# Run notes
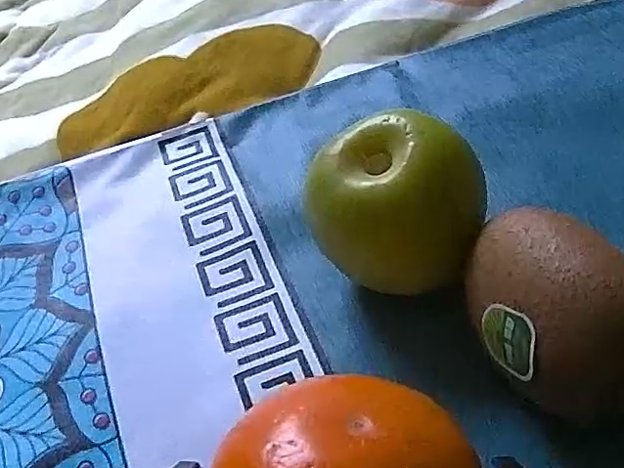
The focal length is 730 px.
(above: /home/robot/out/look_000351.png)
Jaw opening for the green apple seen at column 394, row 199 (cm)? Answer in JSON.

{"value_cm": 5.3}

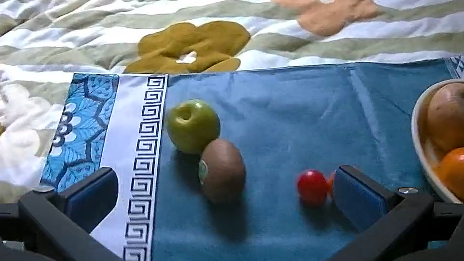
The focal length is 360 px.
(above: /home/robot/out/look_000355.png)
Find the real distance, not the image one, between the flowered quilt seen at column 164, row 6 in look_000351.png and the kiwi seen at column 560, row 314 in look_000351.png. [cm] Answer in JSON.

{"value_cm": 72.4}

